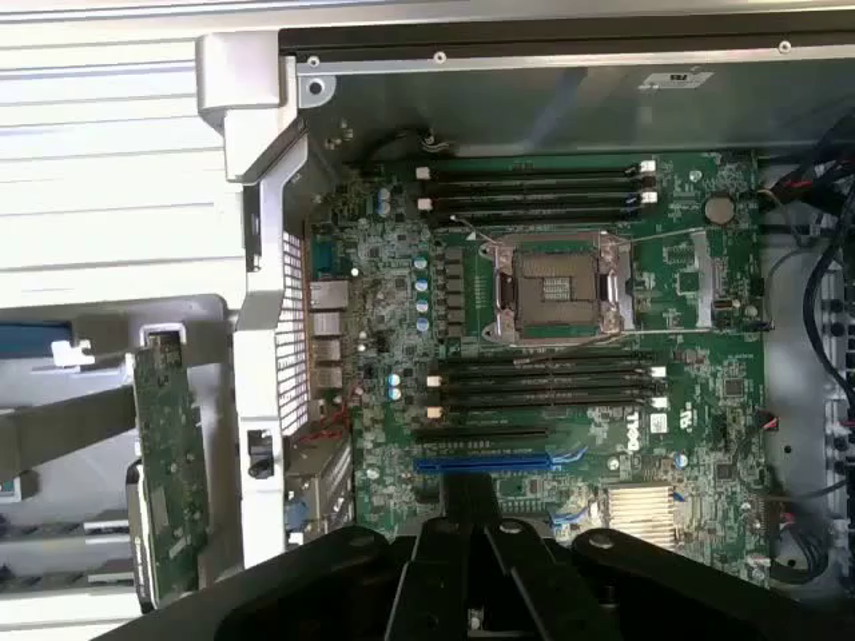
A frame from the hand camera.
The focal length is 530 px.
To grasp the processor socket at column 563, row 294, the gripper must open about 9 centimeters.
